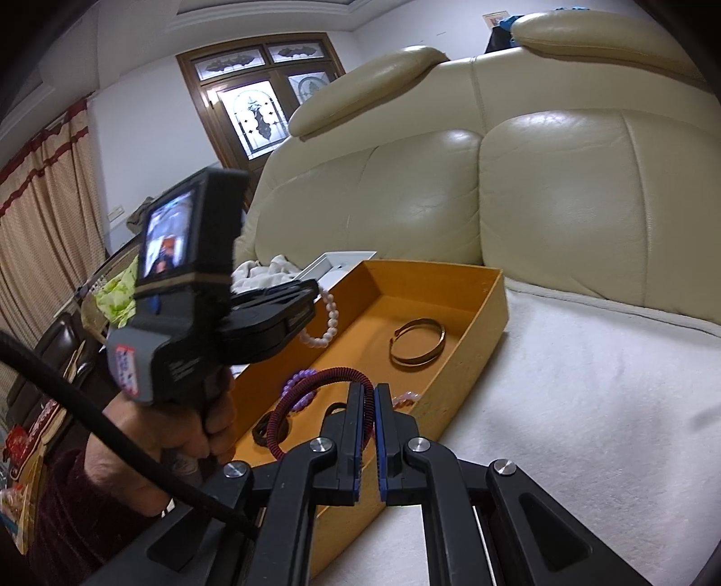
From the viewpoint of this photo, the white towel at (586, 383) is 17.6 centimetres away.
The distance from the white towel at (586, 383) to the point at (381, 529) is 20.3 centimetres.
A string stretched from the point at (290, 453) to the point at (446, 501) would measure 4.7 centimetres.
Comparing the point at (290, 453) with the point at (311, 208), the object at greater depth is the point at (311, 208).
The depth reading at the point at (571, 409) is 16.7 centimetres.
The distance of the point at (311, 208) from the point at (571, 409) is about 61.3 centimetres.
